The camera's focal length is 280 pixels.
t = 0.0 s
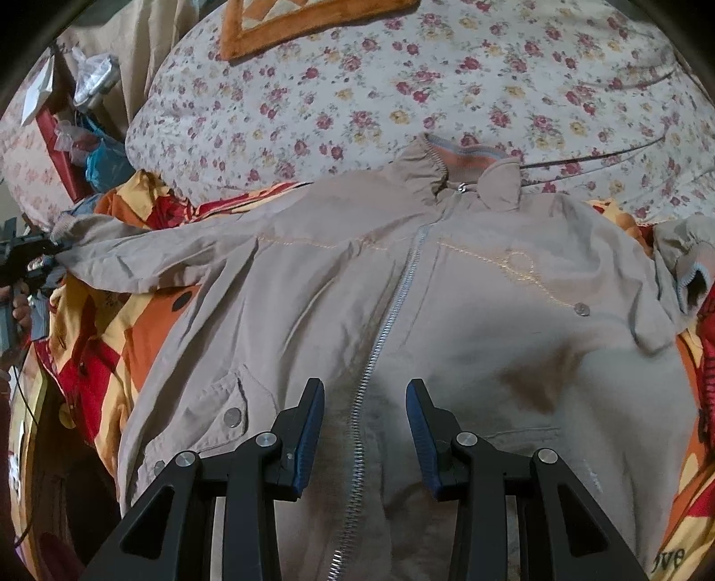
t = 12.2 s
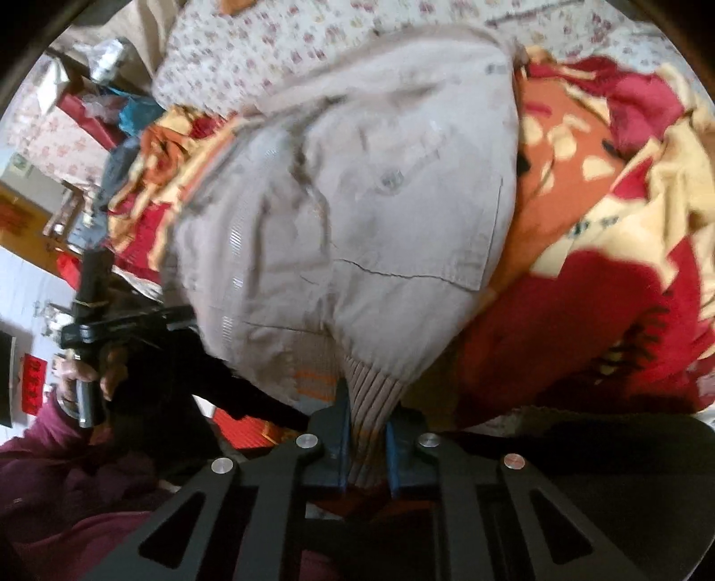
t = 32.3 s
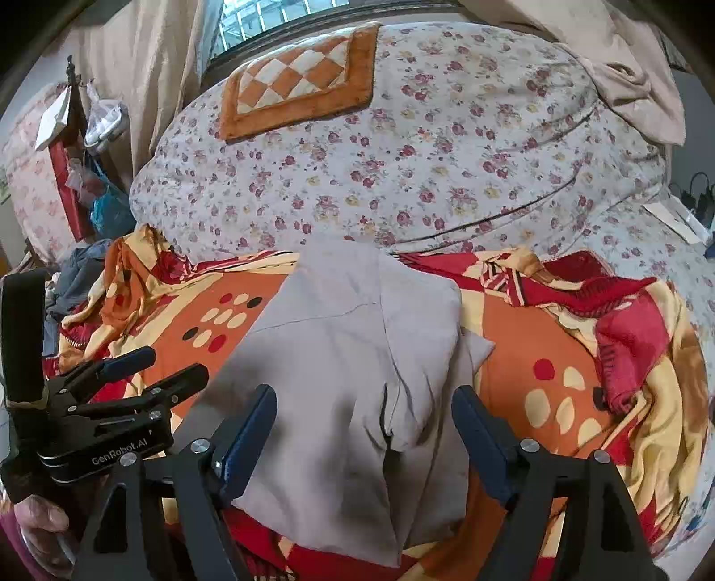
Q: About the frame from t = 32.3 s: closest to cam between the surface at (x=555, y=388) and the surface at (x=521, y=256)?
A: surface at (x=555, y=388)
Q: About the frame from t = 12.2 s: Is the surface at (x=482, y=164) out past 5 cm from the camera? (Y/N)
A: Y
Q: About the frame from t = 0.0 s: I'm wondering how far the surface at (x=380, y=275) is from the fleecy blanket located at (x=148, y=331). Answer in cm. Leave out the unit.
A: 28.4
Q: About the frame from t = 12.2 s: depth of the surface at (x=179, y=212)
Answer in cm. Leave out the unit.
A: 29.8
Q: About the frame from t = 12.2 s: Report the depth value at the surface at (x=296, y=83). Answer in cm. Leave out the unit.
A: 28.7
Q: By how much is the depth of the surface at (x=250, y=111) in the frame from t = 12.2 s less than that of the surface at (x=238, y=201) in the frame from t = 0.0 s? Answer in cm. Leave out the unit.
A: 12.7
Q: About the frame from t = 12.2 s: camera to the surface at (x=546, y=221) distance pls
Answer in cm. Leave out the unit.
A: 13.0
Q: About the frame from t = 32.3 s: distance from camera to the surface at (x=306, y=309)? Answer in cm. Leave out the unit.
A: 25.9
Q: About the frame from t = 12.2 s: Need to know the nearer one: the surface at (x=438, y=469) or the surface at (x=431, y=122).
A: surface at (x=438, y=469)
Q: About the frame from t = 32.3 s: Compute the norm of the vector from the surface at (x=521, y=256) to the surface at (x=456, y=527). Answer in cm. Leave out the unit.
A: 39.5
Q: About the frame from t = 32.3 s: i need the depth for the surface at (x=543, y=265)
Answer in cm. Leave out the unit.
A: 39.6
